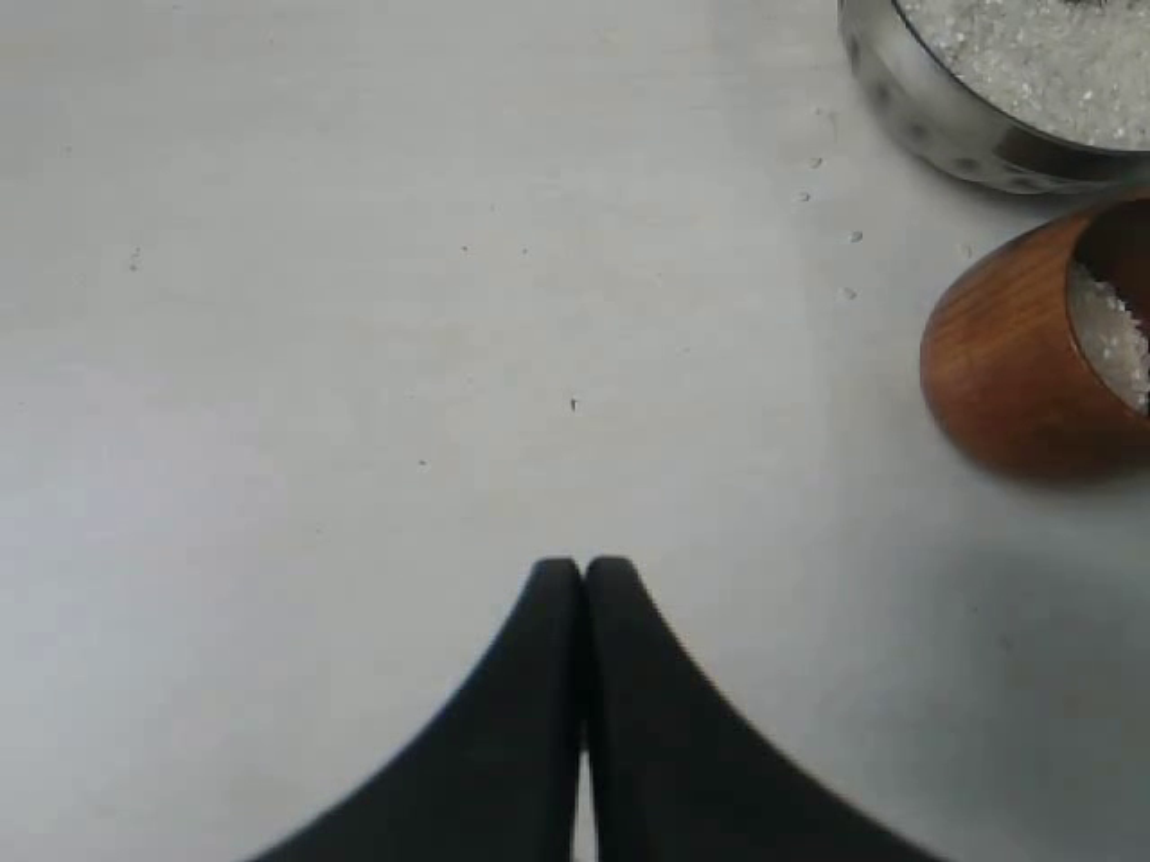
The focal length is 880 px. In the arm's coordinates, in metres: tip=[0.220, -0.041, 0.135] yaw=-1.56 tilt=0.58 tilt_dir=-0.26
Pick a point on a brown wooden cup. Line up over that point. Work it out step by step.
Brown wooden cup: at (1012, 390)
Going straight down, the gripper lands at: (494, 594)
Gap right in the picture ≈ 0.130 m
Gap up in the picture ≈ 0.055 m
Picture right, in the arm's axes = (cos(yaw), sin(yaw)) = (cos(-1.56), sin(-1.56)) = (0.011, -1.000)
Picture up, in the arm's axes = (-sin(yaw), cos(yaw)) = (1.000, 0.011)
Move = gap right · picture right + gap up · picture up = 0.130 · (0.011, -1.000) + 0.055 · (1.000, 0.011) = (0.056, -0.129) m
Goal = tip + move = (0.220, -0.041) + (0.056, -0.129) = (0.276, -0.170) m
Length of the move = √(0.056² + (-0.129)²) = 0.141 m
Lined up to begin with (within 0.02 m)? 0.141 ≥ 0.02, so no
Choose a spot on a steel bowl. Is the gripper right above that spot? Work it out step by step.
Steel bowl: at (928, 108)
Going straight down, the gripper lands at: (494, 594)
Gap right in the picture ≈ 0.120 m
Gap up in the picture ≈ 0.140 m
Picture right, in the arm's axes = (cos(yaw), sin(yaw)) = (cos(-1.56), sin(-1.56)) = (0.011, -1.000)
Picture up, in the arm's axes = (-sin(yaw), cos(yaw)) = (1.000, 0.011)
Move = gap right · picture right + gap up · picture up = 0.120 · (0.011, -1.000) + 0.140 · (1.000, 0.011) = (0.141, -0.118) m
Goal = tip + move = (0.220, -0.041) + (0.141, -0.118) = (0.361, -0.159) m
Length of the move = √(0.141² + (-0.118)²) = 0.184 m
Lined up (within 0.02 m)? 0.184 ≥ 0.02, so no
